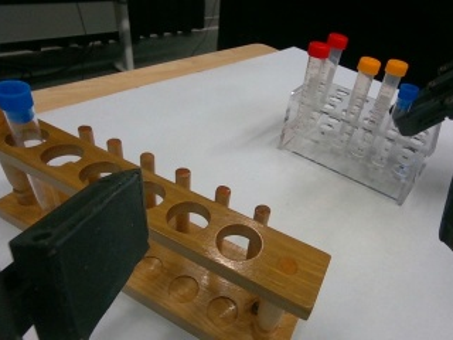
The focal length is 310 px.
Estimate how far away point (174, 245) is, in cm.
15.0
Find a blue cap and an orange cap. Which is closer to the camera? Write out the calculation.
Blue cap: pixel (12, 91), depth ≈ 16.6 cm
Orange cap: pixel (370, 65), depth ≈ 30.7 cm
Comparison: 16.6 < 30.7
Closer to the camera: blue cap
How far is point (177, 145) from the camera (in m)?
0.35
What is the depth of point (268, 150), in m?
0.37
